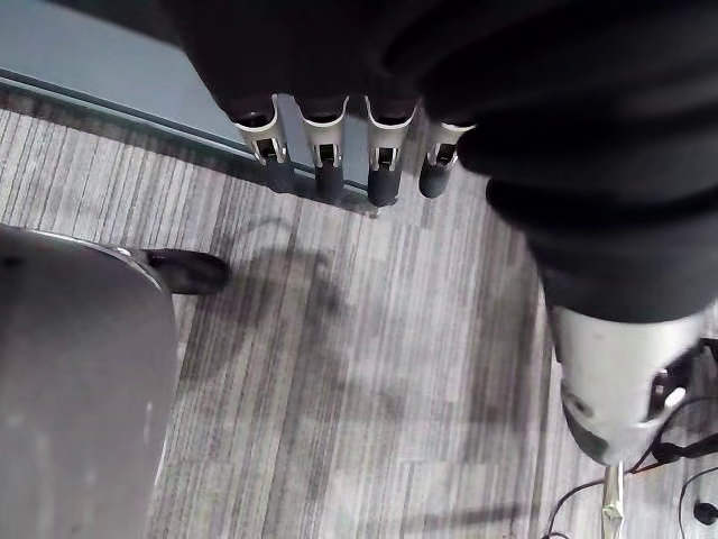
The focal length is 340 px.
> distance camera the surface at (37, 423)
Estimated at 15.1 centimeters.
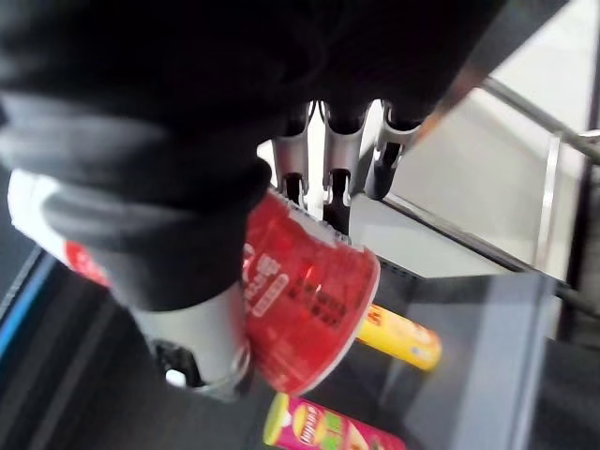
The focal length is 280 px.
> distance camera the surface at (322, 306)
Estimated at 9.5 centimeters.
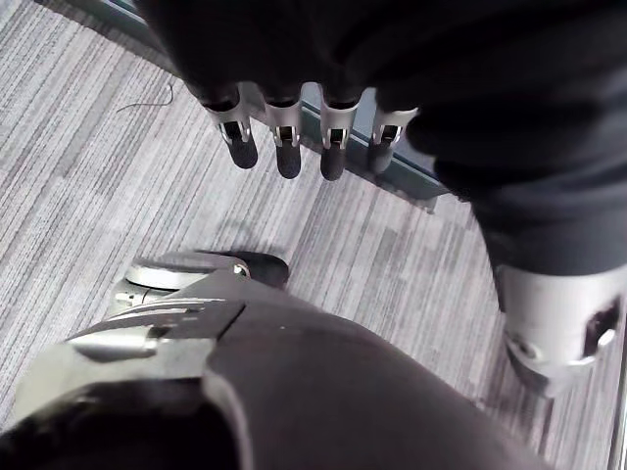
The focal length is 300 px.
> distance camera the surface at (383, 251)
Estimated at 65.2 centimeters.
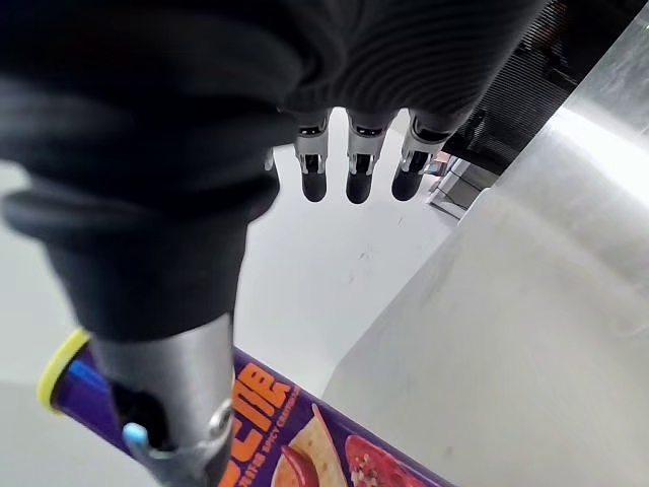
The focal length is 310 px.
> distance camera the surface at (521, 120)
Estimated at 74.9 centimeters.
